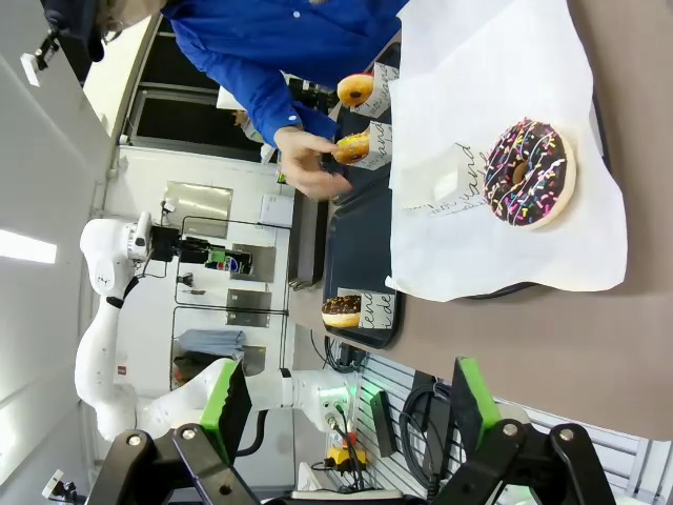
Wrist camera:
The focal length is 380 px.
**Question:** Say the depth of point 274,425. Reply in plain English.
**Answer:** Somewhere near 145.3 inches.

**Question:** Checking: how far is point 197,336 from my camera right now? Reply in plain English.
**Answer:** Depth: 150.1 inches.

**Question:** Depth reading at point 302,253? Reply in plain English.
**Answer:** Around 43.3 inches.

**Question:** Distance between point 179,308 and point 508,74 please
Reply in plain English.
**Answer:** Around 160.4 inches, point to point.

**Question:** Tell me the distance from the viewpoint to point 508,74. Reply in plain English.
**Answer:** That's 12.9 inches.

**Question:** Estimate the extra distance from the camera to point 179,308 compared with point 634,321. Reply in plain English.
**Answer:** Roughly 143.9 inches farther from the camera.

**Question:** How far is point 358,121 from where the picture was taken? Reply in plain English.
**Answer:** 30.9 inches or so.

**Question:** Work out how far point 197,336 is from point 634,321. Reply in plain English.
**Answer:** roughly 159.7 inches

